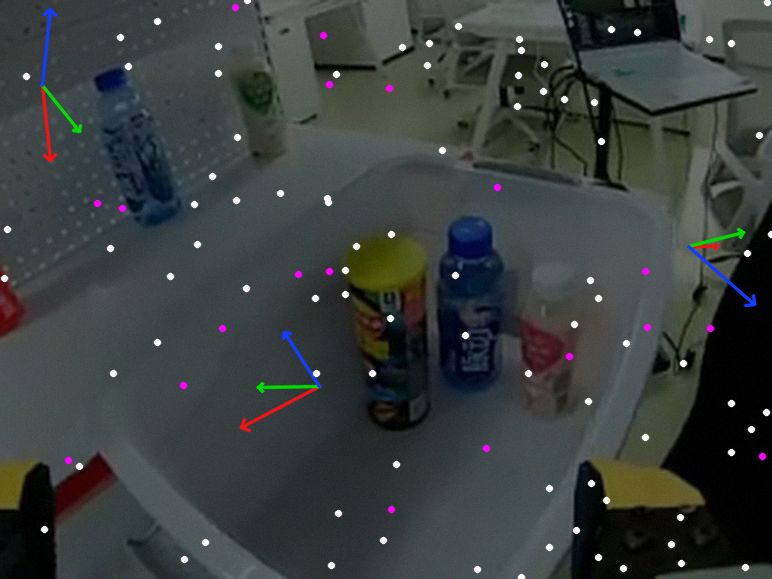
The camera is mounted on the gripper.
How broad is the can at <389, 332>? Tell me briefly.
The can at <389, 332> has a width of 0.061m.

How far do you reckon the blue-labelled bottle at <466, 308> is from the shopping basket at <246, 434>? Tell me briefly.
The distance from the blue-labelled bottle at <466, 308> to the shopping basket at <246, 434> is 0.230m.

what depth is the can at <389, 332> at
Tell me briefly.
In this image, the depth of the can at <389, 332> is roughly 0.435m.

